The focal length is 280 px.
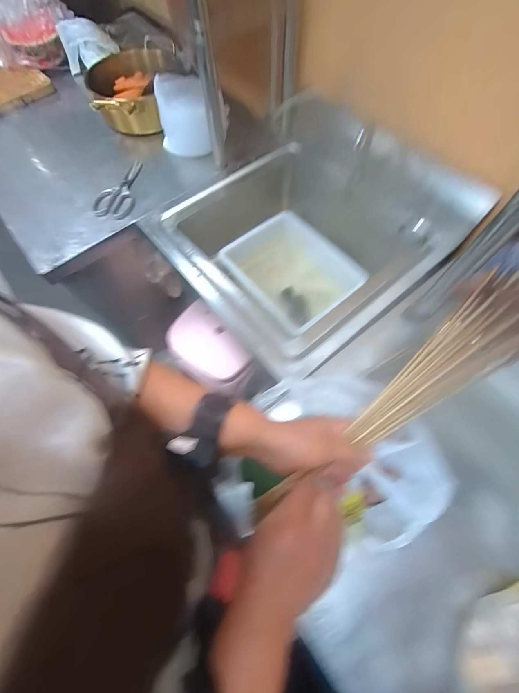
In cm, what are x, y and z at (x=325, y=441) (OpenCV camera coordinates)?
(6.7, 9.7, 28.7)

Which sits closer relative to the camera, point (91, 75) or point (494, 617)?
point (494, 617)

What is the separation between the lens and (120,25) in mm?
1006

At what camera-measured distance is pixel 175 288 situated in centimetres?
100.8

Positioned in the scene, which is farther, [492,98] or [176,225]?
[492,98]

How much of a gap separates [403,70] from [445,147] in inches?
18.04

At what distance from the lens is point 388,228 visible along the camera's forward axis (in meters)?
0.75

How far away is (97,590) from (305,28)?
1.30 metres

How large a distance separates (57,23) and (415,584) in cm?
175.8

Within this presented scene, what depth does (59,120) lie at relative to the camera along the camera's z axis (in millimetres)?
1058

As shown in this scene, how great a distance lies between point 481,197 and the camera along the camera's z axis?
0.61 m

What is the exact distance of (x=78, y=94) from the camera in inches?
41.31

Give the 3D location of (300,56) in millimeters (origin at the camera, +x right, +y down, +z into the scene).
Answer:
(127, -893, 869)

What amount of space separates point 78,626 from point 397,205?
969 millimetres

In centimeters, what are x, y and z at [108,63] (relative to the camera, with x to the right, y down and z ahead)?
(-51.4, -96.3, 95.9)

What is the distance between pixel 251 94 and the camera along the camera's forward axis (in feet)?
3.17

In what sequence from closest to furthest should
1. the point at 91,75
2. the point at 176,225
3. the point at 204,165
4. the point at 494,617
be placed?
the point at 494,617
the point at 176,225
the point at 204,165
the point at 91,75

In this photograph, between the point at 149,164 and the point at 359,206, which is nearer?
the point at 359,206

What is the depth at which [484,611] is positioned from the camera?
1.289 ft

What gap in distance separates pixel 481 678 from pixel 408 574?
0.375ft

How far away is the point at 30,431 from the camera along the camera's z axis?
0.16 meters

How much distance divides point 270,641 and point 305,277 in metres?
0.84

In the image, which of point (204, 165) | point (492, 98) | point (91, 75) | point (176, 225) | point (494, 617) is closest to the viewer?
point (494, 617)
